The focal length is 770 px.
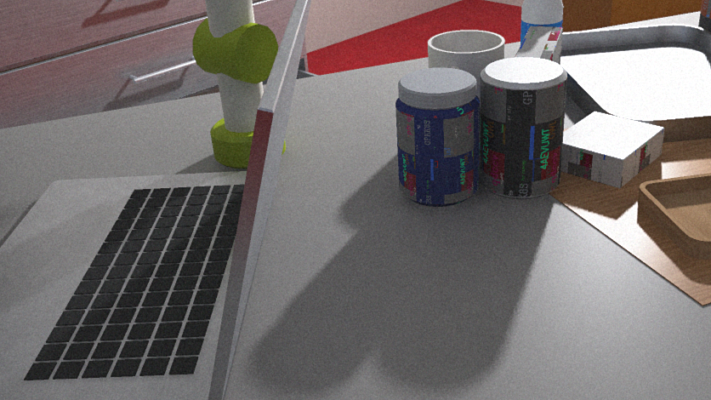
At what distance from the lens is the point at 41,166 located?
826 millimetres

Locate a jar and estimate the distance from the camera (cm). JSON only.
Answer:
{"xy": [438, 136], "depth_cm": 65.3}

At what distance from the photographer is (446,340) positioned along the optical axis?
52.8 cm

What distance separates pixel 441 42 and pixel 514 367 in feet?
1.409

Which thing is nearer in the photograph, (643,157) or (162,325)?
(162,325)

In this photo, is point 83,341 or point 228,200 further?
point 228,200

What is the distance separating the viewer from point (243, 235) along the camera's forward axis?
0.409m

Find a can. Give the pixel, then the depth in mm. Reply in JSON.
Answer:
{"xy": [521, 127], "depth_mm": 655}

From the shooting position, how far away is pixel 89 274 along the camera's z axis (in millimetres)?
608

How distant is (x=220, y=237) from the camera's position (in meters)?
0.648

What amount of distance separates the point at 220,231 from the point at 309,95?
348mm

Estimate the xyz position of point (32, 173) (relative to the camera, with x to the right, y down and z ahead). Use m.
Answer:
(-0.337, -0.028, 0.812)

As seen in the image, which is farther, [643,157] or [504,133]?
[643,157]

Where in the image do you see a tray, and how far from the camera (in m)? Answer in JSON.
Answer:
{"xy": [659, 78], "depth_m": 0.922}

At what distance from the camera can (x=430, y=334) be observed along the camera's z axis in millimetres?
536

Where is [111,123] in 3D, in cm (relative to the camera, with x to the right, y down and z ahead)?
(-28.8, -9.0, 91.9)

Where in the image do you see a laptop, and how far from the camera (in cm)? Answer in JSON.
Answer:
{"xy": [134, 282], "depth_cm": 59.4}

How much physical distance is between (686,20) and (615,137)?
1.686 feet

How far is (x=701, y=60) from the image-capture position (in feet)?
3.179

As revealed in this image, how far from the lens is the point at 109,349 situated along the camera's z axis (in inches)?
20.64

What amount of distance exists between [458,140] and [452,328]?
184mm
